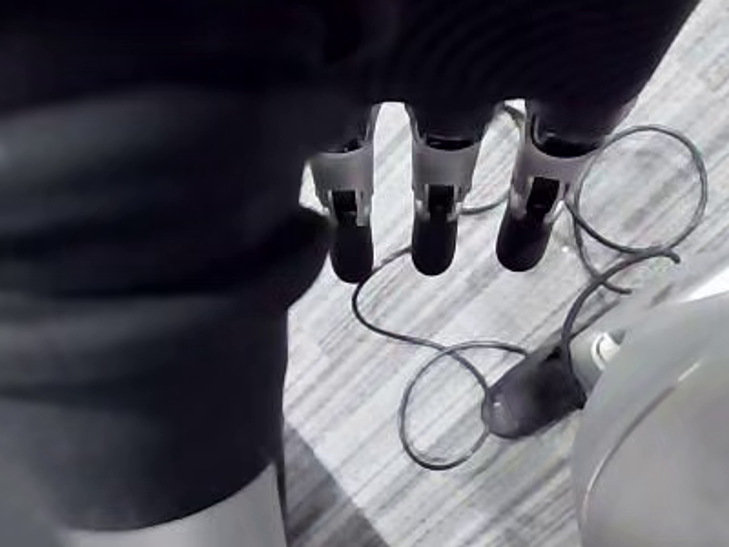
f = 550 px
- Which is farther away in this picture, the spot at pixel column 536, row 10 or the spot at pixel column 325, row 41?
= spot at pixel column 536, row 10
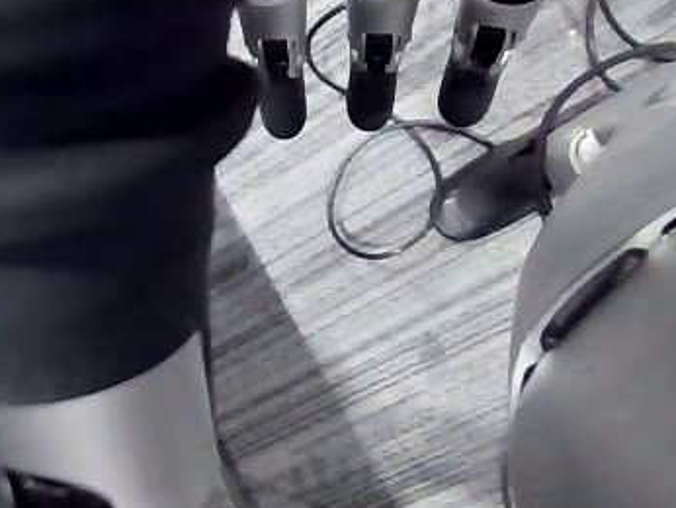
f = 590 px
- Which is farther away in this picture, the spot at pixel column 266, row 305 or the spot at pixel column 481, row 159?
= spot at pixel column 266, row 305
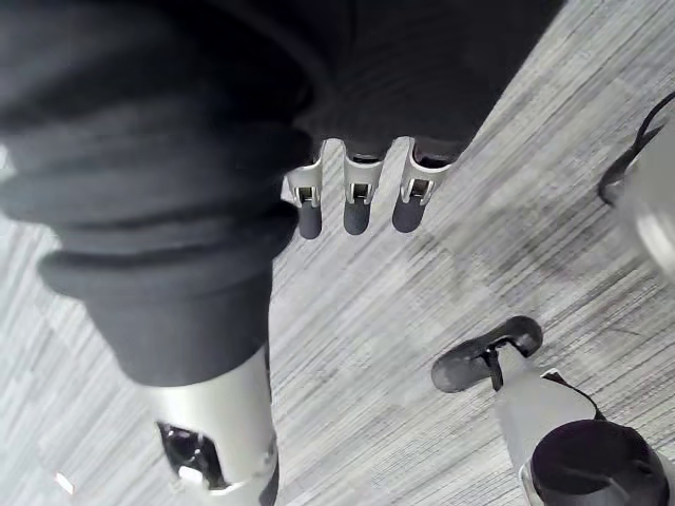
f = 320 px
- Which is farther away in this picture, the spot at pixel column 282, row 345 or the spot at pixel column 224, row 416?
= spot at pixel column 282, row 345
